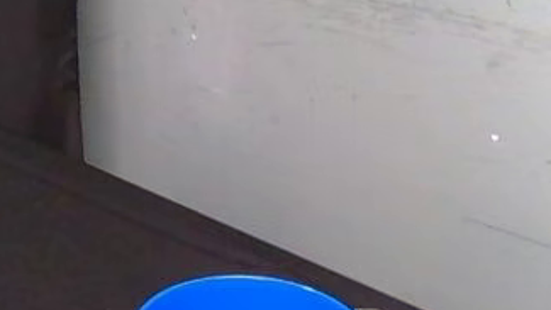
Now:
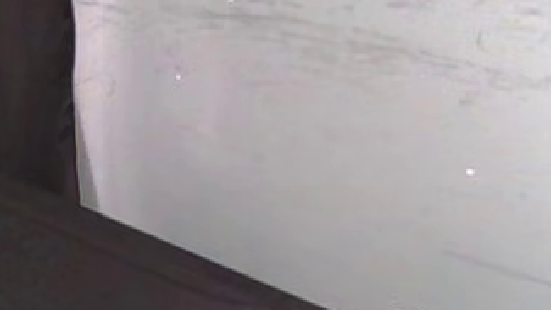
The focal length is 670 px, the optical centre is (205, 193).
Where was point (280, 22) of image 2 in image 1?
out of view
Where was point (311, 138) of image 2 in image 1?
[330, 100]
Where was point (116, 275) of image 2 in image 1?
[128, 237]
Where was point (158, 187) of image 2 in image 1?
[172, 150]
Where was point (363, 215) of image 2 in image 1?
[382, 181]
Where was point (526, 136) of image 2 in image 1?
out of view
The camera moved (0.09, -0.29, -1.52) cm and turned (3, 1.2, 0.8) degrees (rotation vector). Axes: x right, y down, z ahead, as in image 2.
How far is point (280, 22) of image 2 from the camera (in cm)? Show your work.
Match in image 1: out of view, so can't triangulate
Estimated depth ≈ 76.0 cm
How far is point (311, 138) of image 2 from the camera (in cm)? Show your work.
Match in image 1: (330, 100)
Lens distortion: small
Corrected for the turn = (330, 100) rotated by (-3, -1.2, -0.8) degrees = (314, 134)
Shift in y = 134 - 138 = -4 px, too small to triangulate
Estimated depth ≈ 77.2 cm
